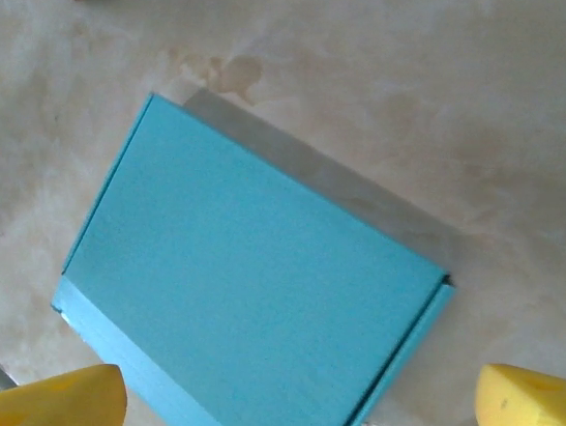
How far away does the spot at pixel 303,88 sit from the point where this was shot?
9.4 inches
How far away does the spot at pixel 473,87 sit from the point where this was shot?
8.0 inches
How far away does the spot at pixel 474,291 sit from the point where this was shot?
7.6 inches
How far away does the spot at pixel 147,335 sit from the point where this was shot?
9.0 inches
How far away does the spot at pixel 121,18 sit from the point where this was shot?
11.9 inches
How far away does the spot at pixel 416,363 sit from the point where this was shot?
7.9 inches
